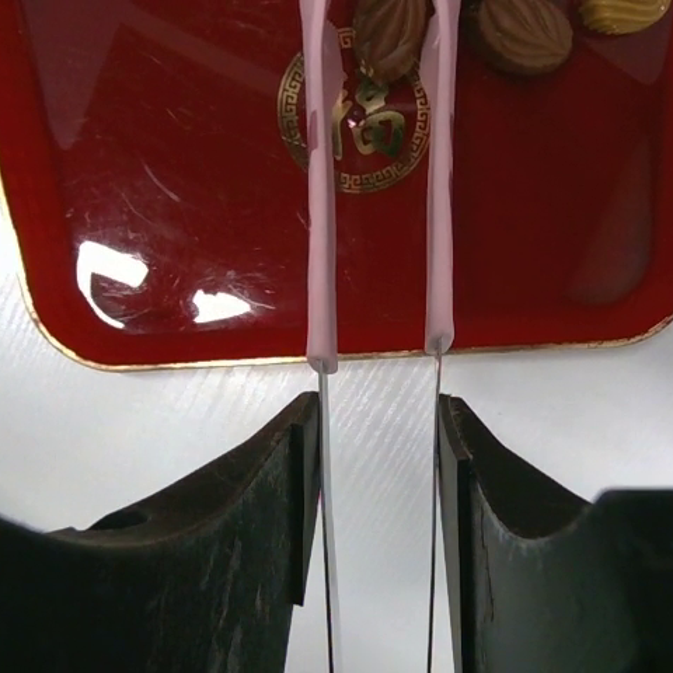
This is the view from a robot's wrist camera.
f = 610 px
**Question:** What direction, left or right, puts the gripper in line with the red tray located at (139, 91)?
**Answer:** left

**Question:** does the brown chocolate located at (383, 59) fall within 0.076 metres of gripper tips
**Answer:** no

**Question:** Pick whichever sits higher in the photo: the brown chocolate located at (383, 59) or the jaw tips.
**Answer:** the brown chocolate located at (383, 59)

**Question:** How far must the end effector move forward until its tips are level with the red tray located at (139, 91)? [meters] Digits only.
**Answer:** 0.117

